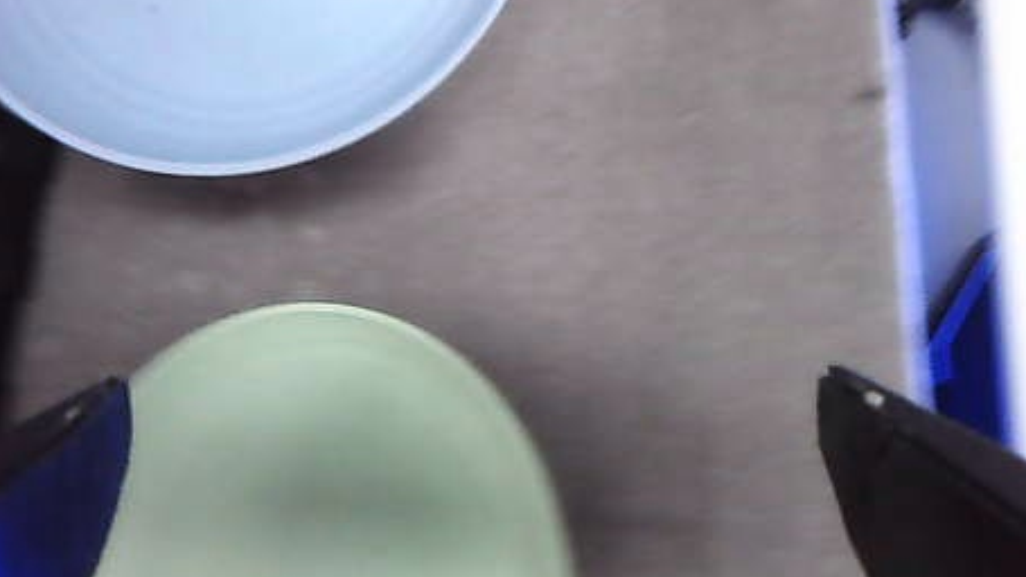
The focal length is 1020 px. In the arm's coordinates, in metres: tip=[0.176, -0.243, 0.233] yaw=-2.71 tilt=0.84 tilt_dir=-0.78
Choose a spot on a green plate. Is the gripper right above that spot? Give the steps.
Green plate: pixel (337, 560)
Going straight down, the gripper lands at: (743, 549)
Offset right in the picture ≈ -0.141 m
Offset up in the picture ≈ 0.001 m
Picture right, in the arm's axes = (cos(yaw), sin(yaw)) = (cos(-2.71), sin(-2.71)) = (-0.908, -0.418)
Picture up, in the arm's axes = (-sin(yaw), cos(yaw)) = (0.418, -0.908)
Move = offset right * picture right + offset up * picture up = -0.141 * (-0.908, -0.418) + 0.001 * (0.418, -0.908) = (0.128, 0.058) m
Goal = tip + move = (0.176, -0.243) + (0.128, 0.058) = (0.304, -0.185) m
Distance to move = sqrt(0.128^2 + 0.058^2) = 0.141 m
Lined up (within 0.02 m)? 0.141 >= 0.02, so no
